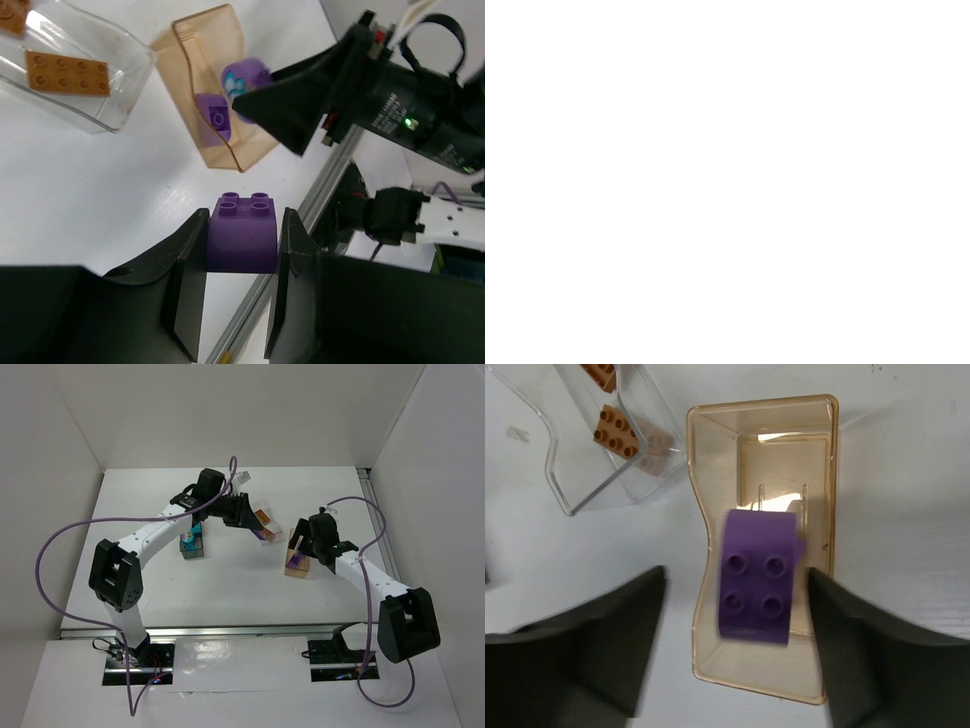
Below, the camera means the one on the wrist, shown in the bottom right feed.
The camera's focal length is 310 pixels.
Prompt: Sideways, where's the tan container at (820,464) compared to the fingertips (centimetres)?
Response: 5.4 centimeters right

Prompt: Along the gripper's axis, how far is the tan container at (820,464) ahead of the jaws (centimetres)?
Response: 9.0 centimeters

